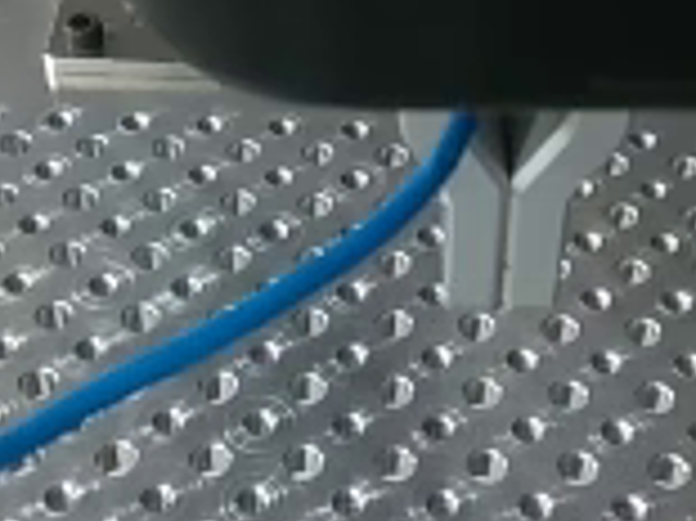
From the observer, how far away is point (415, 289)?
33.2cm

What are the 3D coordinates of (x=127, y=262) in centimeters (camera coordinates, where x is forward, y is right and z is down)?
(33.5, -5.4, 0.0)

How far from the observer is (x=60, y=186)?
0.353 meters

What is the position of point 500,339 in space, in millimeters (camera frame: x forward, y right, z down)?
(322, 36, 19)

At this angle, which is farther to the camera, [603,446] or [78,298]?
[78,298]

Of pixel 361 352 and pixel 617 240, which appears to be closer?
pixel 361 352

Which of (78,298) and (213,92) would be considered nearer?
(78,298)

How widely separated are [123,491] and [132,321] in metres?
0.048

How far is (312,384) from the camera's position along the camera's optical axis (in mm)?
313

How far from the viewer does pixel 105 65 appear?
38.3 centimetres

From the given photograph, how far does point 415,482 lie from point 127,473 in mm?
61

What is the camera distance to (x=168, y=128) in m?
0.370

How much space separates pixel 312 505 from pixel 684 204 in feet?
0.440

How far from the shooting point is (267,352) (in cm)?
31.8

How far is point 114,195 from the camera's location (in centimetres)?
35.1

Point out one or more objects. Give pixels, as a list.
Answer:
- cable (114,375)

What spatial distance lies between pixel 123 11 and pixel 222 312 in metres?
0.123

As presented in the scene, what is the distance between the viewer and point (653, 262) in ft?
1.116
